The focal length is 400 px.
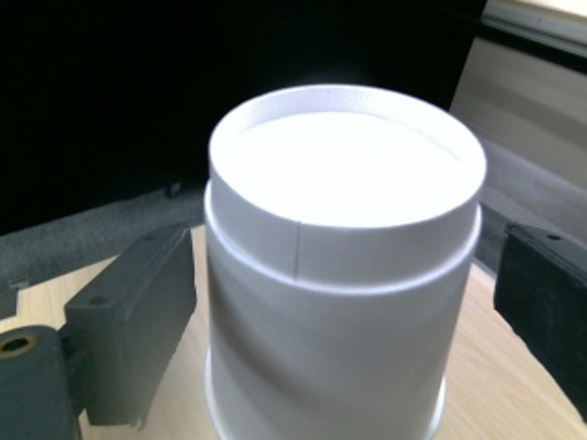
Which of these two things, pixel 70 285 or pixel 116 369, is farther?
pixel 70 285

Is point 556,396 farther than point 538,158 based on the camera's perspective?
No

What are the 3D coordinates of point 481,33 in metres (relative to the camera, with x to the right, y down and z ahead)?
(0.494, -0.490, 1.021)

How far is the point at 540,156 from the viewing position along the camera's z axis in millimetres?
1391

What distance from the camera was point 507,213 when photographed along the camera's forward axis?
1631 mm

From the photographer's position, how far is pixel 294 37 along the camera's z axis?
2.791 ft

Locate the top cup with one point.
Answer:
[338, 274]

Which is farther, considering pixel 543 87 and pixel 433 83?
pixel 543 87

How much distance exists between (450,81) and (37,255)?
1527 millimetres

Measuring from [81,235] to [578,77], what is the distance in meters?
1.802

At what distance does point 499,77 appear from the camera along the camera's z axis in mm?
1418

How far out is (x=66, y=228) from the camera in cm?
157.5

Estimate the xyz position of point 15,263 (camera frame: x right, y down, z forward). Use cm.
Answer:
(-99.0, 15.4, 145.4)

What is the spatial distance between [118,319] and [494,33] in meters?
1.186

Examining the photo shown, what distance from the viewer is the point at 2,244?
1.521m

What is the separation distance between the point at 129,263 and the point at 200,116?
2.639 feet

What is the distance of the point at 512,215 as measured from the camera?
5.279 feet

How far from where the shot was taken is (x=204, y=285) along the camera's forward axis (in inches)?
19.68
